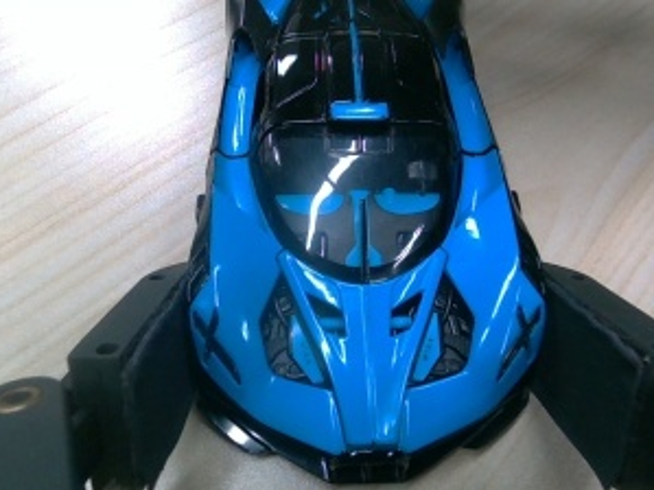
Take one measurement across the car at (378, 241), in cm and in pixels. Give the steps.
True size: about 6.0 cm
Endpoints: (195, 241), (532, 241)
Apparent size = 532 - 195 = 337 px
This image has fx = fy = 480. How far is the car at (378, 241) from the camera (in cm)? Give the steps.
Distance = focal length * true size / apparent size = 480 * 6.0 / 337 = 8.5 cm
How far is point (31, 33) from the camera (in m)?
0.16
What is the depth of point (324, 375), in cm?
7.5
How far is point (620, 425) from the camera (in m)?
0.07
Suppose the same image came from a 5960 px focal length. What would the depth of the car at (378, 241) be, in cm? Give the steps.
Distance = focal length * true size / apparent size = 5960 * 6.0 / 337 = 106.1 cm
